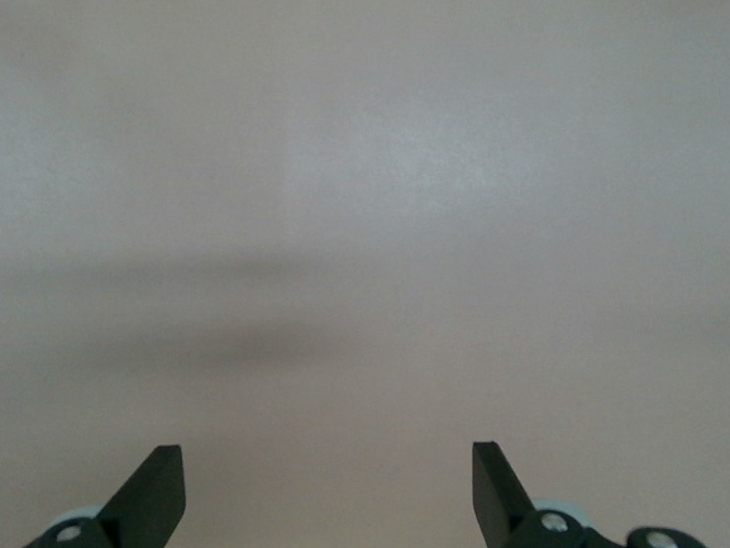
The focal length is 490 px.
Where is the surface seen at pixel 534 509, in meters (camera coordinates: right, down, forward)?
(0.040, 0.055, 0.114)

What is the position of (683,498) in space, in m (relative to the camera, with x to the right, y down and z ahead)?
(0.413, 0.291, 0.633)

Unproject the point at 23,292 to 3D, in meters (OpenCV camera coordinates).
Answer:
(-0.396, 0.022, 0.561)

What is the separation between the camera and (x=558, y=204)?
22.45 inches

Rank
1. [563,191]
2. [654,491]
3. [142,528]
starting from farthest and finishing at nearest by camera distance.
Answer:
[654,491] → [563,191] → [142,528]

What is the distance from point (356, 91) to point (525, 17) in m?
0.205

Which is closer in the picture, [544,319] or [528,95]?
[528,95]

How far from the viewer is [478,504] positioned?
142mm

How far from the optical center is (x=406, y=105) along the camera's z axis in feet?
1.795

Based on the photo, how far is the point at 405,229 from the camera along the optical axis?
1.865ft

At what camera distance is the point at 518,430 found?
61.1cm

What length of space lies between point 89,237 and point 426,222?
389 mm

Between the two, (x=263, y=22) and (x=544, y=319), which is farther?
(x=544, y=319)

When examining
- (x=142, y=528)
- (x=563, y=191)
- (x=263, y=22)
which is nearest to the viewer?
(x=142, y=528)

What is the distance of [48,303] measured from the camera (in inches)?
22.21

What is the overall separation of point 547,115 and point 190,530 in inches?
26.06

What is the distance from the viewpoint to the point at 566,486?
626 millimetres

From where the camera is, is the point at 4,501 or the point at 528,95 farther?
the point at 4,501

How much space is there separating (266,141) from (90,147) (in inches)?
7.75

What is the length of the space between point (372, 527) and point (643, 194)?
526mm

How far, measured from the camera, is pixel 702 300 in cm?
59.4

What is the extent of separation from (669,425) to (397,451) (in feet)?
1.137

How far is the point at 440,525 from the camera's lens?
62.7cm
